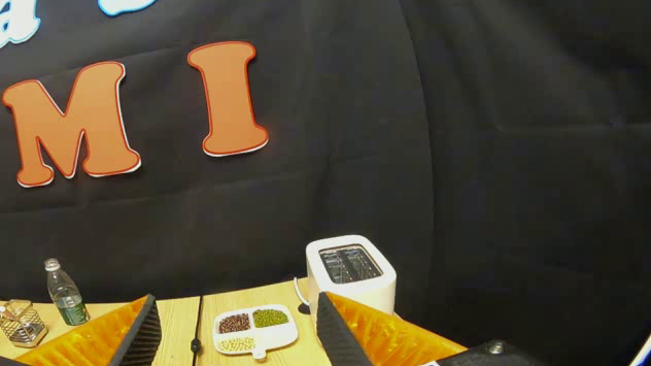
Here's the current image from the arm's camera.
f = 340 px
How far away does point [172, 27] sit from the point where this was shot in millimetres? Roughly is fine. Use a full sentence.
From the lens, point [172, 27] is about 683 millimeters away.

How far away does point [126, 189] sit from the point where this was shot in millimetres? Roughly is fine. Use a full sentence.
From the lens, point [126, 189] is about 703 millimeters away.

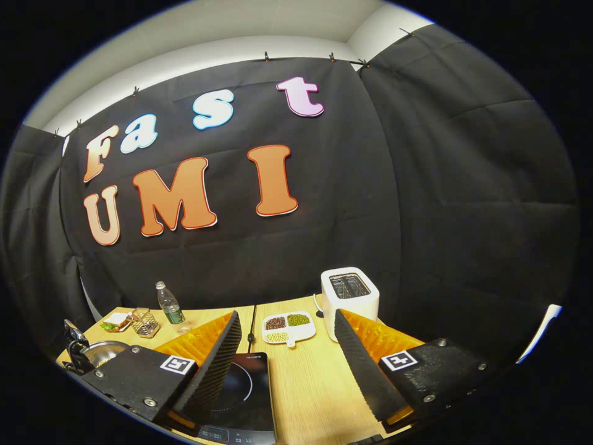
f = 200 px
How far away does point [364, 256] sit from the point where this was shot in millimetres? Roughly is fine. Use a full sentence.
From the lens, point [364, 256] is about 852 millimeters away.

How far away does point [420, 331] sit from the point where this was shot in millimetres? Roughly is fine. Use a full sentence.
From the lens, point [420, 331] is about 697 millimeters away.

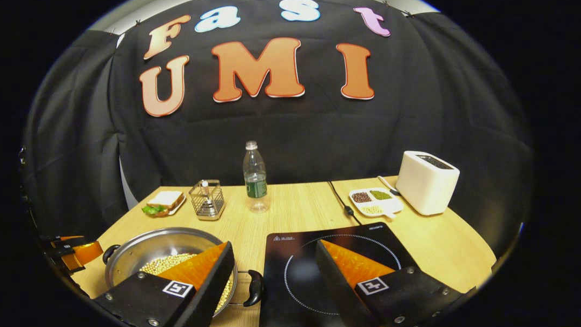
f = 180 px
How far away does point [165, 163] sit from the point where this was shot in millimetres? Roughly is fine. Use a full sentence.
From the lens, point [165, 163] is about 686 millimeters away.

How far away does point [177, 70] sit from the point where this was shot in millimetres? Roughly is fine. Use a full sentence.
From the lens, point [177, 70] is about 535 millimeters away.

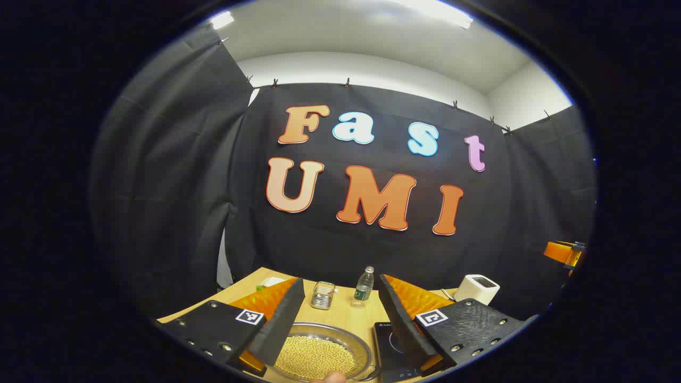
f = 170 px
How far away does point [376, 246] sit from the point where this was shot in millimetres? Roughly is fine. Use a full sentence.
From the lens, point [376, 246] is about 826 millimeters away.

How far away does point [329, 267] sit from the point where this was shot in millimetres? Roughly is fine. Use a full sentence.
From the lens, point [329, 267] is about 841 millimeters away.

